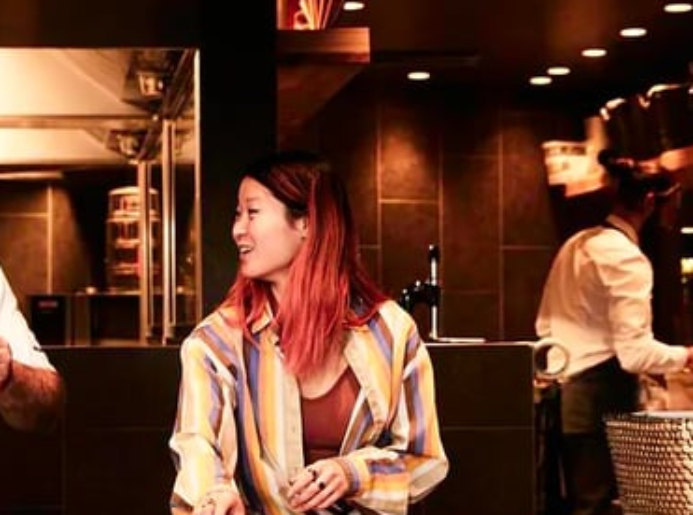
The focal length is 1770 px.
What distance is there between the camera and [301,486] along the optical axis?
2887 millimetres

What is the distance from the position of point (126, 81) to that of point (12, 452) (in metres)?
1.18

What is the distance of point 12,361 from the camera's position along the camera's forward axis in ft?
11.5

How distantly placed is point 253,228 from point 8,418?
754 millimetres

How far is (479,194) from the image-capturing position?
34.7 ft

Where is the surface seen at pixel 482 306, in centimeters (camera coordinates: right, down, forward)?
(80, 29, 1048)

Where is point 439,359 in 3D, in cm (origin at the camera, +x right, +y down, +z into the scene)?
(29, 32, 564)

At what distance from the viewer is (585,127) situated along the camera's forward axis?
10670mm

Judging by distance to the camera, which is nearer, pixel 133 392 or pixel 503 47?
pixel 133 392

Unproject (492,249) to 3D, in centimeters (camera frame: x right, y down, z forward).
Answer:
(86, -5, 1054)

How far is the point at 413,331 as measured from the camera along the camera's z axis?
3.21 metres

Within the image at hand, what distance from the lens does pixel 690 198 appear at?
11072mm

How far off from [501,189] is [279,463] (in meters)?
7.65

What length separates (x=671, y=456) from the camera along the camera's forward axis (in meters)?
2.47

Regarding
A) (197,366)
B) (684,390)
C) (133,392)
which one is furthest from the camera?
(684,390)

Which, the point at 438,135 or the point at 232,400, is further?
the point at 438,135

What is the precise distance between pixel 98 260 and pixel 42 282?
0.19 meters

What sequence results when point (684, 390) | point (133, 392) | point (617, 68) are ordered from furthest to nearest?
point (617, 68), point (684, 390), point (133, 392)

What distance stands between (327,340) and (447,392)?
253cm

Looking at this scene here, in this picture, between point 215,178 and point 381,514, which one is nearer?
point 381,514

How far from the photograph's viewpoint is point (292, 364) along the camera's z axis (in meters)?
3.10

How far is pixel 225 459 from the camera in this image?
3.01 m

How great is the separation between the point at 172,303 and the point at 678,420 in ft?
10.2
